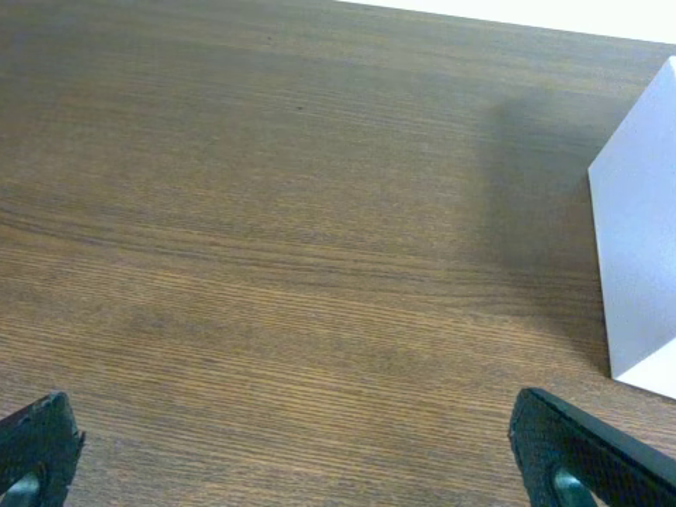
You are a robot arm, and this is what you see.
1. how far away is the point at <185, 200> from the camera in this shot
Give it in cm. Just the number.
30.1
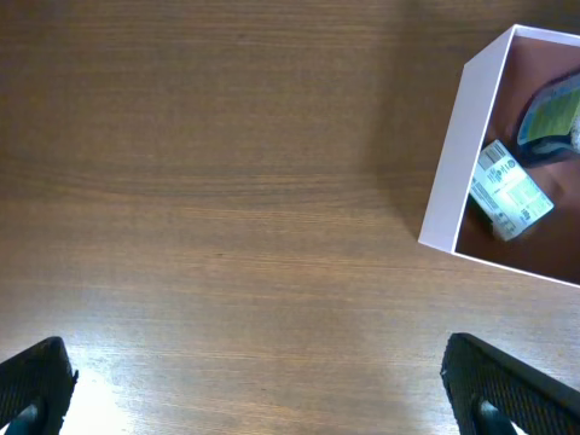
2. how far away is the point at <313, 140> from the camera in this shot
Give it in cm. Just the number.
42.6
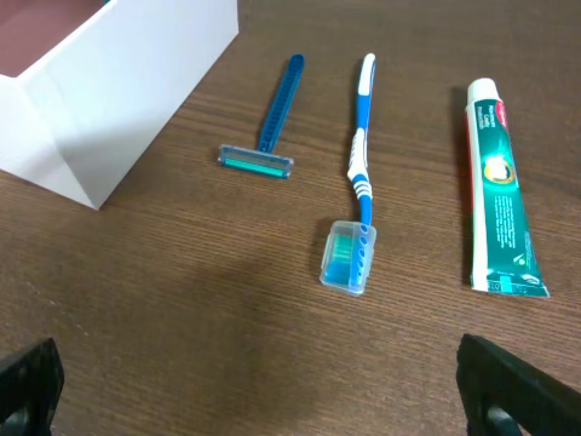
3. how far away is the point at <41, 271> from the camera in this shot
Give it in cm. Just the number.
19.6
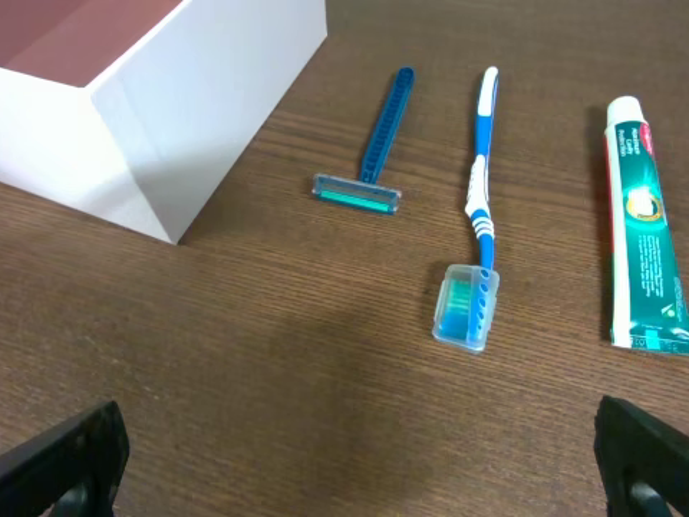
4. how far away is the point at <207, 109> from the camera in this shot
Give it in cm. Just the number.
21.8
